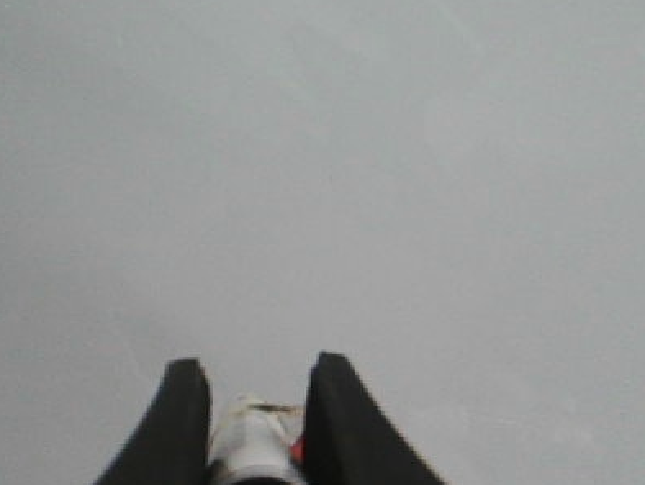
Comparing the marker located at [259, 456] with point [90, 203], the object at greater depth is point [90, 203].
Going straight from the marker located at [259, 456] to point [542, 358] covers 156 mm.
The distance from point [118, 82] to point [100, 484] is 281 mm.
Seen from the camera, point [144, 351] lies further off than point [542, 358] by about 66 mm.
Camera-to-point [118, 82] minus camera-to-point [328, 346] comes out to 73 mm.
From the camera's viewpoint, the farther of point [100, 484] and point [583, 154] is point [583, 154].
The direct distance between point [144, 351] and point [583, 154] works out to 167 mm.
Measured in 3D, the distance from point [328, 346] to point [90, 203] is 128 mm.
